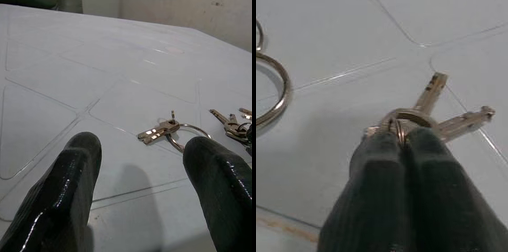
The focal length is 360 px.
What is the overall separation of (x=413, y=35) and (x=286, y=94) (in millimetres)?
72

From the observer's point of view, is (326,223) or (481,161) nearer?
(326,223)

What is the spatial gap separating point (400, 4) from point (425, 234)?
150 mm

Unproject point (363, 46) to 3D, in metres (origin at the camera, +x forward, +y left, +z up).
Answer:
(0.161, 0.008, 0.036)

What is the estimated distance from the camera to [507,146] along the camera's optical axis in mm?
137

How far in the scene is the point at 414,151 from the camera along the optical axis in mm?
85

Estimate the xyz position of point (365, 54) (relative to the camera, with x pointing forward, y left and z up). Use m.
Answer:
(0.157, 0.007, 0.031)

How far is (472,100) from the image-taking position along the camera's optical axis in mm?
149

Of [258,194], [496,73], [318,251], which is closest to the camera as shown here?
[318,251]

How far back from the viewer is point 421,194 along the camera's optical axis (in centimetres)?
7.0

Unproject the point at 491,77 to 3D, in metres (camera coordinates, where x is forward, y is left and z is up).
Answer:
(0.161, -0.048, 0.022)

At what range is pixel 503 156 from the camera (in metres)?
0.134

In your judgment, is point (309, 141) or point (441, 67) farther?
point (441, 67)

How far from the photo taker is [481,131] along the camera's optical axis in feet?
0.459

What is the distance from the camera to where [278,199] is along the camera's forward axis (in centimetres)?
10.7

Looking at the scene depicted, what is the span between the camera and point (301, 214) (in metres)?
0.105

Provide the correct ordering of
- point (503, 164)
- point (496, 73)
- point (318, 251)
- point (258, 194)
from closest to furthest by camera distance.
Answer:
point (318, 251) → point (258, 194) → point (503, 164) → point (496, 73)

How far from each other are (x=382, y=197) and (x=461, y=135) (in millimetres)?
78

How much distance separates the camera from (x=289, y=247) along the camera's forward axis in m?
0.098

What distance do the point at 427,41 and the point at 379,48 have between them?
25 mm

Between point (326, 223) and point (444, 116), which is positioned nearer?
point (326, 223)

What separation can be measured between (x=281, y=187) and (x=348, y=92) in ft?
0.159
